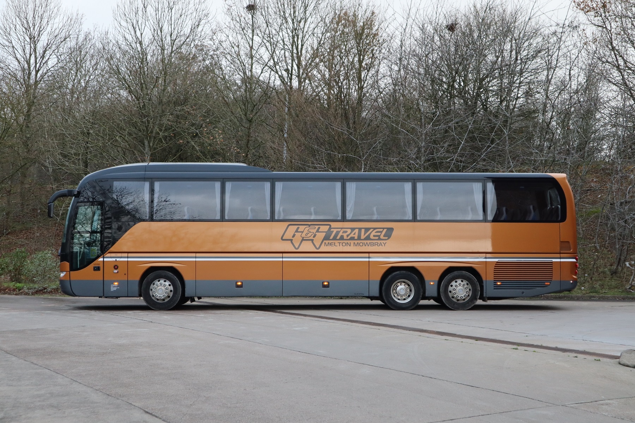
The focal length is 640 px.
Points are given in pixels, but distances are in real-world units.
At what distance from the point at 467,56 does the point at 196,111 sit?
12.4 m

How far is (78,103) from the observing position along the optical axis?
3139cm

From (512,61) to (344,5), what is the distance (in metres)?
7.26

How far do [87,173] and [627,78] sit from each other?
76.8 feet

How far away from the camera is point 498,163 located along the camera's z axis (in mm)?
23172

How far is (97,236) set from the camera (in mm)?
15602

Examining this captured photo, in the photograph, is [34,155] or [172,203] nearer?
[172,203]

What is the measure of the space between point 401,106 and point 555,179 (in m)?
9.63

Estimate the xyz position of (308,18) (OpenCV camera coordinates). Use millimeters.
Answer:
(-401, -8620, 28438)

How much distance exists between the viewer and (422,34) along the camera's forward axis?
24750 millimetres

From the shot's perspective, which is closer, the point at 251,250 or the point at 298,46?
the point at 251,250

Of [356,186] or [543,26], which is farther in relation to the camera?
[543,26]

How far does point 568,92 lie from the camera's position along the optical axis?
74.7ft

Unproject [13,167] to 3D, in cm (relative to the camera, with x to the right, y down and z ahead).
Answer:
(-1640, -239, 3434)

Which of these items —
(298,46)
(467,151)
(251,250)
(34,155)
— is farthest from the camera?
(34,155)

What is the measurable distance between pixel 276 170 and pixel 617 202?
12.6m

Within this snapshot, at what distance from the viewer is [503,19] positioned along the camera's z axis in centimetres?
2477

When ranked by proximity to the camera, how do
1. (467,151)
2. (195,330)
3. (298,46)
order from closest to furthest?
(195,330) → (467,151) → (298,46)

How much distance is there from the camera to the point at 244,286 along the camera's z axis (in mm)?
15539

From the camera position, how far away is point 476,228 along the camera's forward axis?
617 inches

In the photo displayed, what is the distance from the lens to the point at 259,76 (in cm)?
2889

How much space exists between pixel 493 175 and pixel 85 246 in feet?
33.7

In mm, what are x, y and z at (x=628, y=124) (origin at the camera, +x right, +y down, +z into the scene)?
(10520, -2950, 21531)
